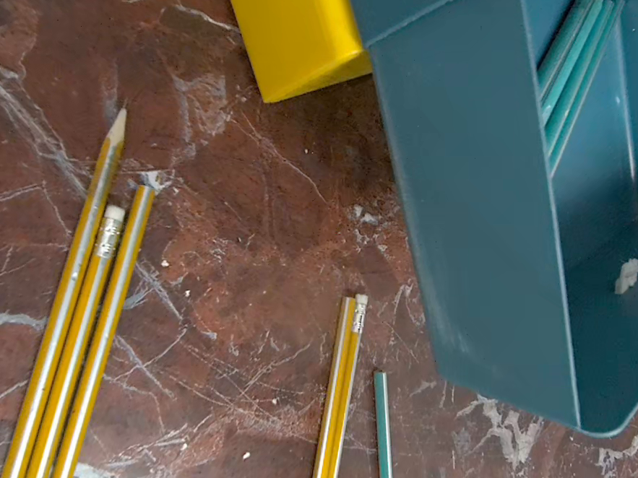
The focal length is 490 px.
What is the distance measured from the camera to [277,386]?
23.6cm

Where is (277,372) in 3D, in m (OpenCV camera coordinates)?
(-0.020, 0.061, 0.236)

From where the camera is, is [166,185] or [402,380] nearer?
[166,185]

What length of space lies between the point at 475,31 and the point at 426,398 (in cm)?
21.4

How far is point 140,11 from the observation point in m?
0.205

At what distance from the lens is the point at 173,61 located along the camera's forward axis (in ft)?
0.696

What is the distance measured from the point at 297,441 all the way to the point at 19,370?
0.414ft

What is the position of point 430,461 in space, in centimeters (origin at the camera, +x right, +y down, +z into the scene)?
(6.7, 12.5, 29.0)

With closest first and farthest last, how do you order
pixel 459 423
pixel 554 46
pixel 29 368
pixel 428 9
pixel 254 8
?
1. pixel 428 9
2. pixel 29 368
3. pixel 254 8
4. pixel 554 46
5. pixel 459 423

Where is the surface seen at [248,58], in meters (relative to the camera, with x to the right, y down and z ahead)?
(-0.033, -0.080, 0.231)

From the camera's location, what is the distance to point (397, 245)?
0.914ft

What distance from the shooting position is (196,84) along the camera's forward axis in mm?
217

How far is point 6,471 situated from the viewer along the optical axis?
174 mm

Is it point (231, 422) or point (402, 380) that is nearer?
point (231, 422)

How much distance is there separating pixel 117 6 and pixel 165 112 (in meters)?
0.043

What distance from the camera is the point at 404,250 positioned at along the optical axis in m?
0.282

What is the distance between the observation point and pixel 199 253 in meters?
0.216

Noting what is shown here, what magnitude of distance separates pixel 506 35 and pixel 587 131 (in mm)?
157

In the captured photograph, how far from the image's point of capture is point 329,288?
253mm

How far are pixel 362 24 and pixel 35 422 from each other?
0.175 metres

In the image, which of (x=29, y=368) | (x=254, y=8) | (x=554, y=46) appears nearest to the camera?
(x=29, y=368)

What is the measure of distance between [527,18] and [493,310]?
0.265ft

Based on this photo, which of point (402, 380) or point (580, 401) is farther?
point (402, 380)
